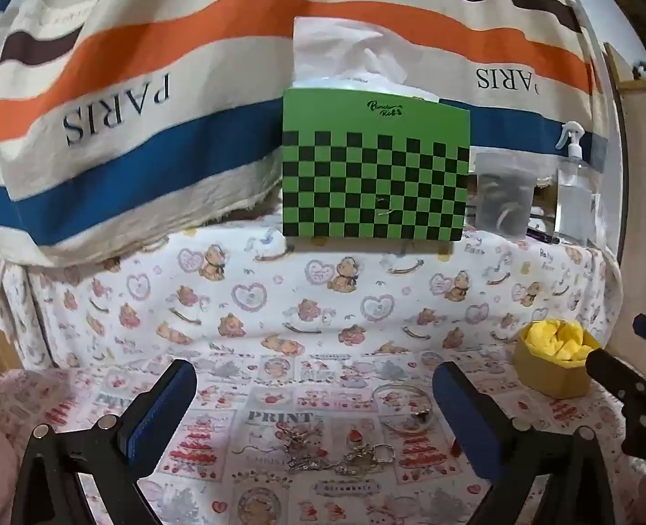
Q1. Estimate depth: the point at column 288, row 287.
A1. Approx. 27.5cm

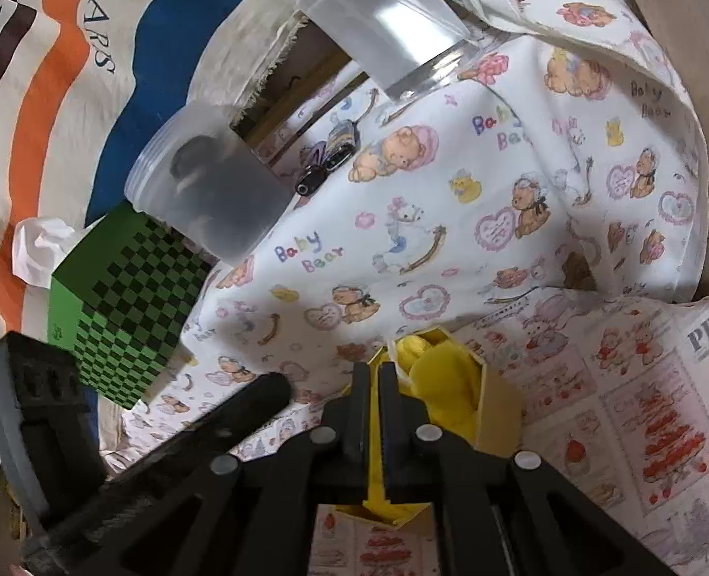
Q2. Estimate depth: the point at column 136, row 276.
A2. Approx. 24.7cm

